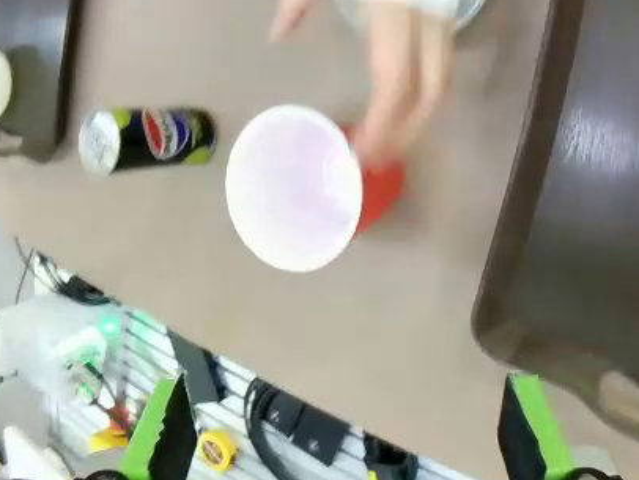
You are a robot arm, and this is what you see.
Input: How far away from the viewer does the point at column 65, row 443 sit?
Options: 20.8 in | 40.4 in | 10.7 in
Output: 40.4 in
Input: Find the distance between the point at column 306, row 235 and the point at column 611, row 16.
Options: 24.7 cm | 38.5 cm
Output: 24.7 cm
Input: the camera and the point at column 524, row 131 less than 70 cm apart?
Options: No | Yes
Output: Yes
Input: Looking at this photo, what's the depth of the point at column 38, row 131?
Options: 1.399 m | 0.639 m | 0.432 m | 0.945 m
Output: 0.639 m
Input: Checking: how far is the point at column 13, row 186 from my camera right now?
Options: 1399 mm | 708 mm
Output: 708 mm
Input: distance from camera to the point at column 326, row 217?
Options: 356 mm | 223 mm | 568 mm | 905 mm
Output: 356 mm
